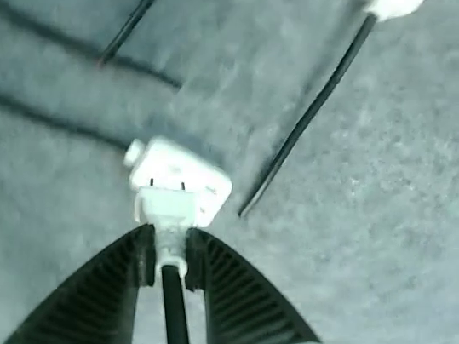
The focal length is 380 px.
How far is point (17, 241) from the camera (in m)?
0.218
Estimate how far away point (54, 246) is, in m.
0.220
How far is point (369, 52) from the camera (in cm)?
20.6
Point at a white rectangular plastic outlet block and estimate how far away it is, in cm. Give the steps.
Location: (164, 163)
Edge pixels: (129, 150), (222, 206)
Apparent size = √((222 − 129)² + (206 − 150)²) = 109 px
True size ≈ 5.6 cm
Distance = focal length × true size / apparent size = 380 × 5.6 / 109 = 19.5 cm
